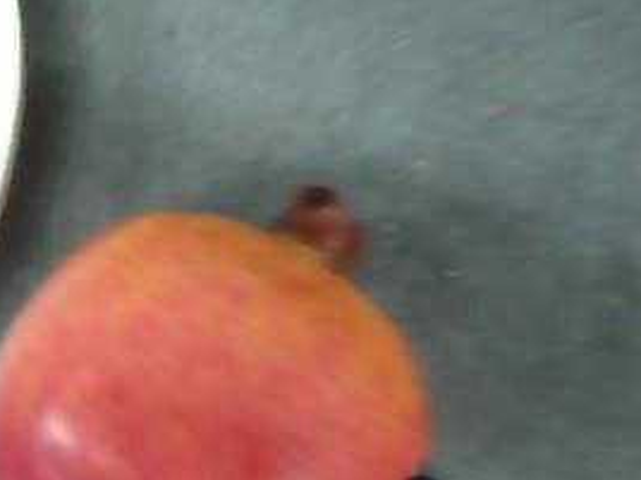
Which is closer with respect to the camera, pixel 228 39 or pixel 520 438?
pixel 520 438

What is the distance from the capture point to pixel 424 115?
23.5 cm

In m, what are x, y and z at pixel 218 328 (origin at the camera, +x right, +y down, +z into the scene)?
(-0.015, 0.013, 0.163)

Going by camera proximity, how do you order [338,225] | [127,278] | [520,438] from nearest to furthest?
[127,278] < [338,225] < [520,438]

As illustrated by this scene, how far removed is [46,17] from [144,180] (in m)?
0.048

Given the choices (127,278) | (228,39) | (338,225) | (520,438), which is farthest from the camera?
(228,39)

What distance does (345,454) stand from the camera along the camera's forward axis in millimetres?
166

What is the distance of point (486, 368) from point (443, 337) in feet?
0.034

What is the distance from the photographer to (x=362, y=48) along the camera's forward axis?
0.240 m

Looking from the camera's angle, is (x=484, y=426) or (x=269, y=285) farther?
(x=484, y=426)

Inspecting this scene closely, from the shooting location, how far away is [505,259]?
0.749 feet

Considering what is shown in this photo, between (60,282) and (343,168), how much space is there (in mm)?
79

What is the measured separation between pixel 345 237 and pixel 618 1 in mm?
82

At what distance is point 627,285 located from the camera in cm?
22.4

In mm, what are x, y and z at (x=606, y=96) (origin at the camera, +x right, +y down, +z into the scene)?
(57, -29, 231)

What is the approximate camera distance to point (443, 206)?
23.2 cm

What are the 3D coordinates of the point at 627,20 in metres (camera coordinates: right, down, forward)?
(0.062, -0.045, 0.233)

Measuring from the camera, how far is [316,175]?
0.236m

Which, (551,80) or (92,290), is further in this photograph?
(551,80)

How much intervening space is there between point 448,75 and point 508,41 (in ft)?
0.045

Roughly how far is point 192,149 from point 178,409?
3.71 inches

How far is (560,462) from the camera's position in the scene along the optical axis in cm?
22.1

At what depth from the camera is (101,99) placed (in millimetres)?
246
